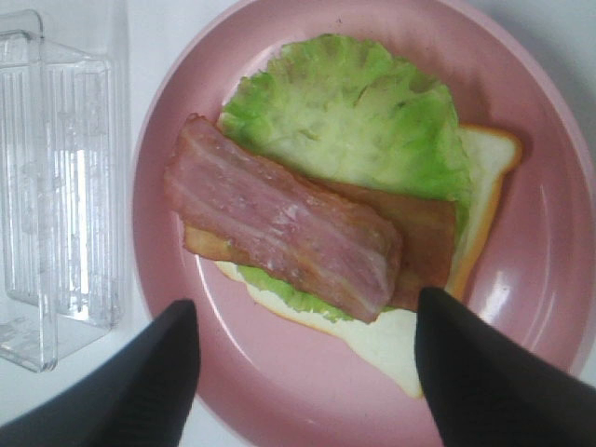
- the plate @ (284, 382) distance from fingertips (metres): 0.125
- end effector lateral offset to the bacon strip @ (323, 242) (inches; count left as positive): -0.4
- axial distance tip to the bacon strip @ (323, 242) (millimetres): 66
